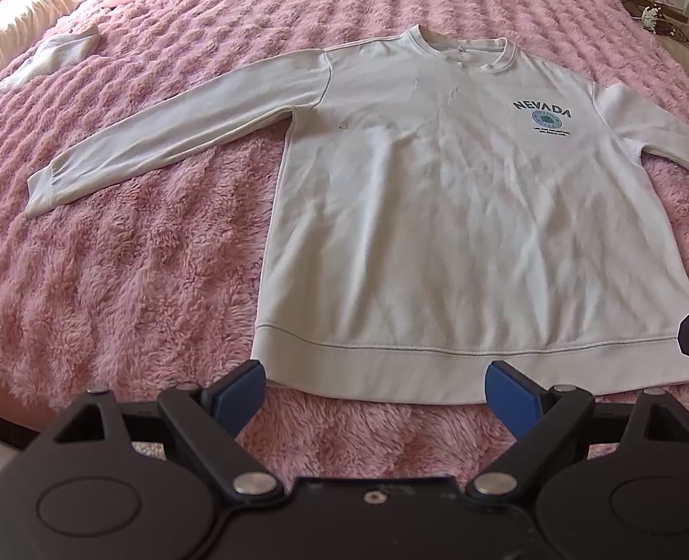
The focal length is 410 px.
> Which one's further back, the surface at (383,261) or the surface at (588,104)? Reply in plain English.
Between the surface at (383,261) and the surface at (588,104), the greater distance from the camera belongs to the surface at (588,104).
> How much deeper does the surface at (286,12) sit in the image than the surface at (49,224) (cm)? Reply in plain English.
From the viewpoint, the surface at (286,12) is farther than the surface at (49,224) by approximately 29.3 centimetres.
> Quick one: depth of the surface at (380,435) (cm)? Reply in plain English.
The distance between the lens and the surface at (380,435) is 32.3 centimetres.
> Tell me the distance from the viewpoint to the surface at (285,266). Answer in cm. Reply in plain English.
In this image, the depth of the surface at (285,266) is roughly 38.2 centimetres.
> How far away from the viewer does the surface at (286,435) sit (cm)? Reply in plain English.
The distance between the lens and the surface at (286,435) is 32.6 centimetres.
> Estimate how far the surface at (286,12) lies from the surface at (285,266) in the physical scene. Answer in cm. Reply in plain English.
The distance separating the surface at (285,266) and the surface at (286,12) is roughly 64.0 centimetres.
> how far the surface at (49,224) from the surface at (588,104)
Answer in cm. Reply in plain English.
The distance separating the surface at (49,224) and the surface at (588,104) is roughly 81.0 centimetres.
